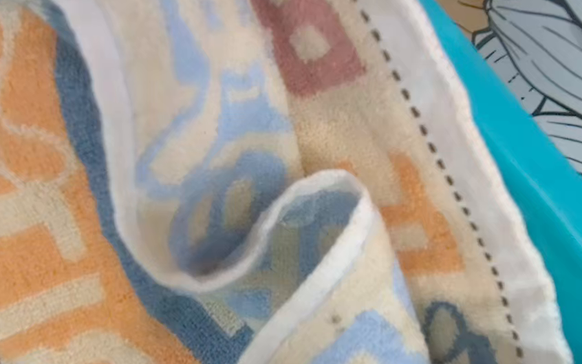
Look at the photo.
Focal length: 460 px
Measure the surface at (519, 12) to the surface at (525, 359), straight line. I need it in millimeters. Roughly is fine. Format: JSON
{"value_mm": 148}
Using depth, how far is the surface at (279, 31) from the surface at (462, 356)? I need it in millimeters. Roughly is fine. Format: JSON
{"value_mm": 98}
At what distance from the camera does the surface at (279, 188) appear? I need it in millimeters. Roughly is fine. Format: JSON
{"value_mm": 130}
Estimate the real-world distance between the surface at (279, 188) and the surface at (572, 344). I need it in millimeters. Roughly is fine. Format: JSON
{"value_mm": 90}
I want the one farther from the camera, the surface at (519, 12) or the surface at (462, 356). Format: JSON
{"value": "surface at (519, 12)"}
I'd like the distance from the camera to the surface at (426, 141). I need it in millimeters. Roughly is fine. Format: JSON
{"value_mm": 110}
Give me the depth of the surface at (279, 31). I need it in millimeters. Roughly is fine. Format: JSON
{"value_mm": 122}
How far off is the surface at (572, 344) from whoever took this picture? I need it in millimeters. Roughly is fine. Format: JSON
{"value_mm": 119}
